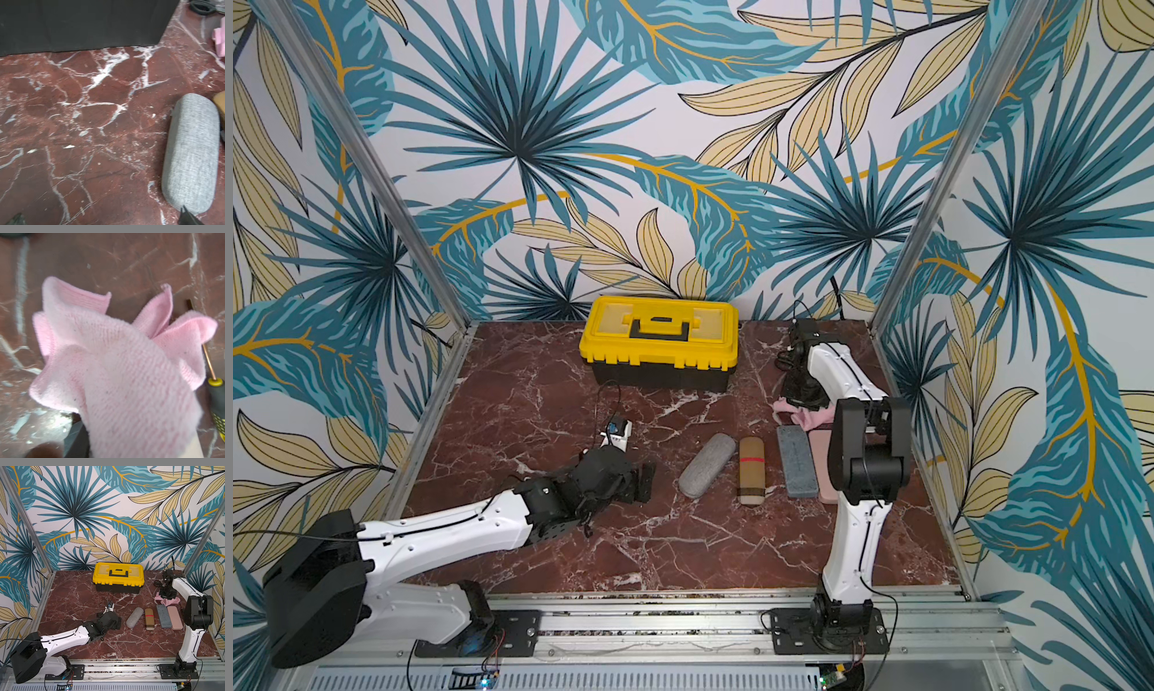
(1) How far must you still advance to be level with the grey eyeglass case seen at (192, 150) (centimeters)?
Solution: 10.4
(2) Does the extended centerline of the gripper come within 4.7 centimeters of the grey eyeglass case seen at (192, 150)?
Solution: no
